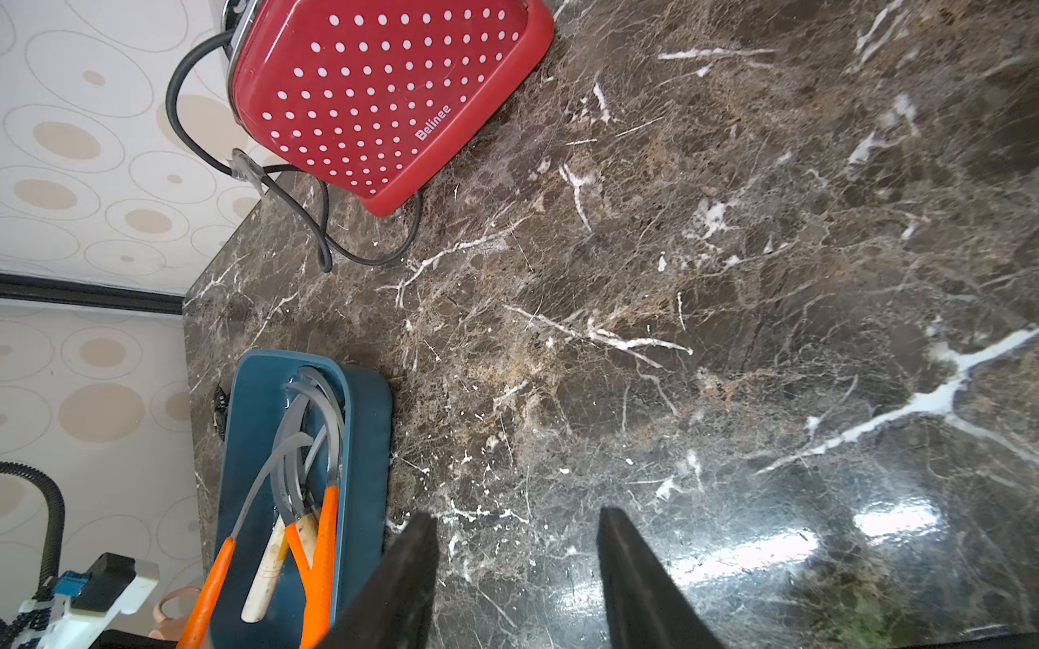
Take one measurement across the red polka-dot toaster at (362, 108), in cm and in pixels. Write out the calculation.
Actual size ~ 22.7 cm
Edge pixels: (232, 108), (497, 108)
Size in pixels = 497 - 232 = 265 px
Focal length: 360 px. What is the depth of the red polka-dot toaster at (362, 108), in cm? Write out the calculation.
Depth = focal length * actual size / size in pixels = 360 * 22.7 / 265 = 30.8 cm
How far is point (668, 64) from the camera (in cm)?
30.1
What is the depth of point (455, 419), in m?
0.38
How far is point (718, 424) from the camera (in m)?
0.26
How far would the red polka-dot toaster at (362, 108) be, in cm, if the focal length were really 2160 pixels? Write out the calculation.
Depth = focal length * actual size / size in pixels = 2160 * 22.7 / 265 = 185.0 cm
